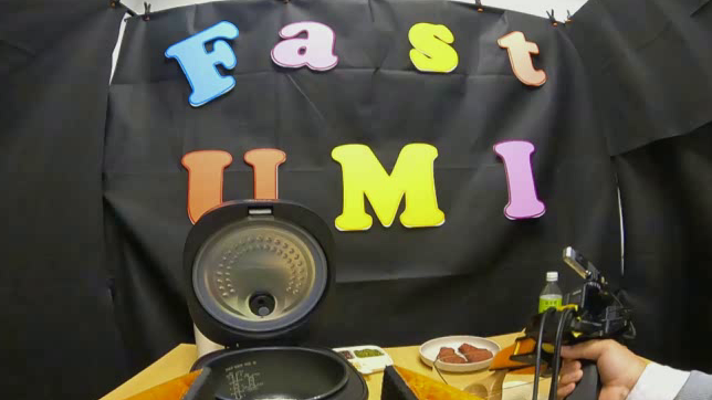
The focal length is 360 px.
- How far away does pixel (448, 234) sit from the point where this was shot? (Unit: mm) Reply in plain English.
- Pixel (448, 234) sits about 1085 mm away.
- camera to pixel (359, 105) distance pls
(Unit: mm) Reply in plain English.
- Around 1115 mm.
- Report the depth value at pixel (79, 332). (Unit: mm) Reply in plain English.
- I'd say 698 mm.
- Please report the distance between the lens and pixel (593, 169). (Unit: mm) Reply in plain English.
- It's 1117 mm away.
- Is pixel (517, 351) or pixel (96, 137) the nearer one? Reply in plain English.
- Pixel (517, 351), it seems.
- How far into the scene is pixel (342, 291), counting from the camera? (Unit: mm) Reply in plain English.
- I'd say 1011 mm.
